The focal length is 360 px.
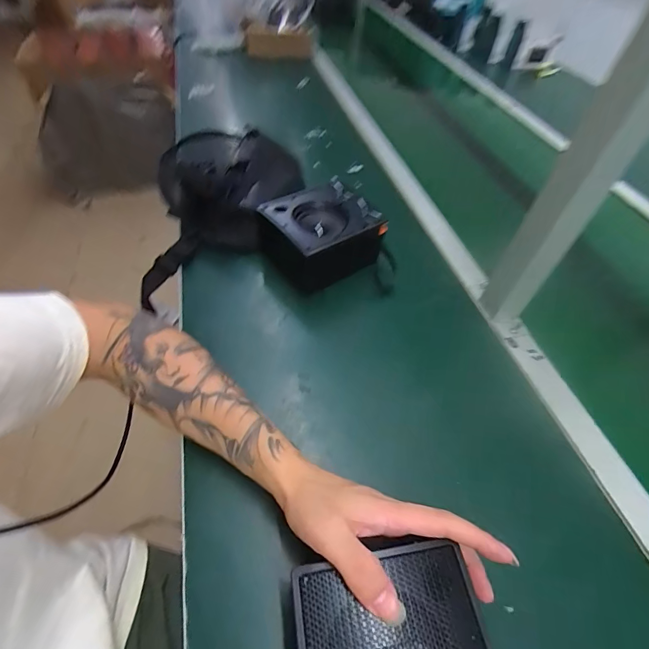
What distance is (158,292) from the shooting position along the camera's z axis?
1.768 feet

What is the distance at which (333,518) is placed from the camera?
0.248 m

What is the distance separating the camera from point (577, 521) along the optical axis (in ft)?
1.178

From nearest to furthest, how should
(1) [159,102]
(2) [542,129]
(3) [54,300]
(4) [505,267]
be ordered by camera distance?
(3) [54,300], (4) [505,267], (2) [542,129], (1) [159,102]

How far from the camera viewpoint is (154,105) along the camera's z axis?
4.933 ft

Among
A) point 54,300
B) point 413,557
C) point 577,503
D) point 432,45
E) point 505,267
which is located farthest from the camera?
point 432,45

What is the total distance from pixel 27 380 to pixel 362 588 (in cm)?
29.6

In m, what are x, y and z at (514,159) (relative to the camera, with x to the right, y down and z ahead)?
(0.713, -0.616, 1.354)

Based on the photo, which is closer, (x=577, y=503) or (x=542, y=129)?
(x=577, y=503)

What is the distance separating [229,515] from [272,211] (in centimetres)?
36.5

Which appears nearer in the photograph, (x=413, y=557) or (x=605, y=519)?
(x=413, y=557)

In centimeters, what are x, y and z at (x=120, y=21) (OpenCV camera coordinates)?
(-99.4, -147.6, 175.9)

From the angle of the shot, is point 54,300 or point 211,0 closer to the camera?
point 54,300

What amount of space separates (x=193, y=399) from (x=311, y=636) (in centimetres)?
20.0

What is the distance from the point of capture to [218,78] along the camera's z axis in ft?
3.704

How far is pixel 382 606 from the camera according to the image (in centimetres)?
22.2

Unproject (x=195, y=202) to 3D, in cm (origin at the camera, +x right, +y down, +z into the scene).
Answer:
(-18.7, -17.7, 52.7)

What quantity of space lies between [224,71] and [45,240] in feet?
4.493

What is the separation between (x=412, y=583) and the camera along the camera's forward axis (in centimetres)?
24.0

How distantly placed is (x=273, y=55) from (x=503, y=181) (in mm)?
1029

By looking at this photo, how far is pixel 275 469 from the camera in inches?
11.55

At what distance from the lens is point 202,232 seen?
1.774ft

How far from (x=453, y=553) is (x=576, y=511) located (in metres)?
0.200
